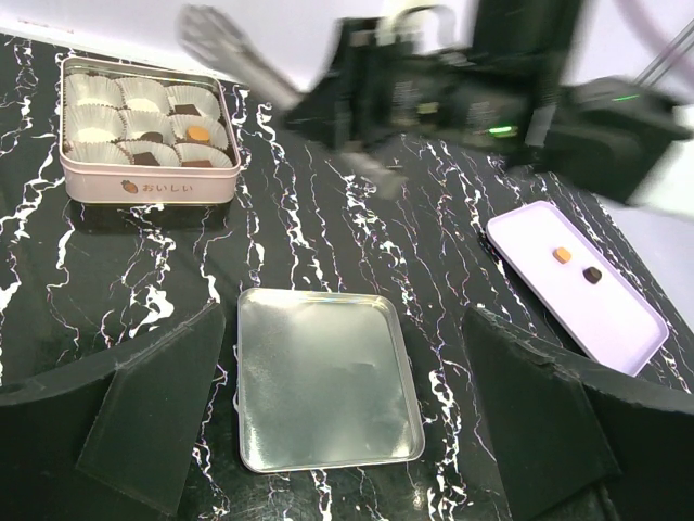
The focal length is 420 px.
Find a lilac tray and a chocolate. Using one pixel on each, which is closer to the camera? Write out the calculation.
Lilac tray: pixel (611, 320), depth ≈ 66.6 cm
Chocolate: pixel (145, 160), depth ≈ 48.6 cm
Compare the depths: 48.6 < 66.6
Closer: chocolate
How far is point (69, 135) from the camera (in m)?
0.454
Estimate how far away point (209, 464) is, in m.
0.354
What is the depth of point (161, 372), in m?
0.101
